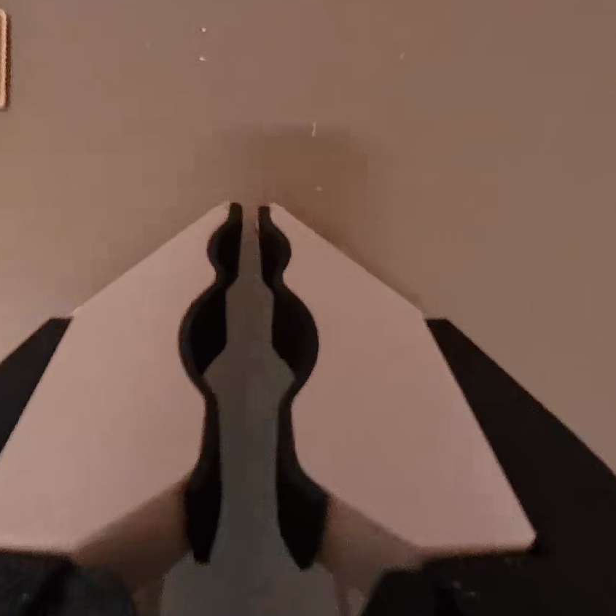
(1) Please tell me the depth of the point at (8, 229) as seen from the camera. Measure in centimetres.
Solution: 14.5cm.
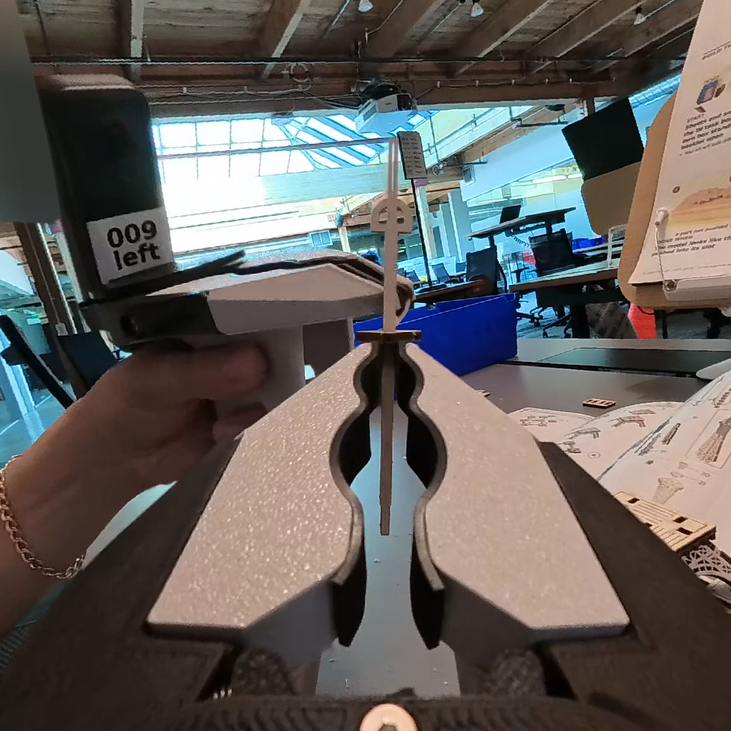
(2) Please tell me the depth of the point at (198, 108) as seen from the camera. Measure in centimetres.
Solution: 519.1cm.
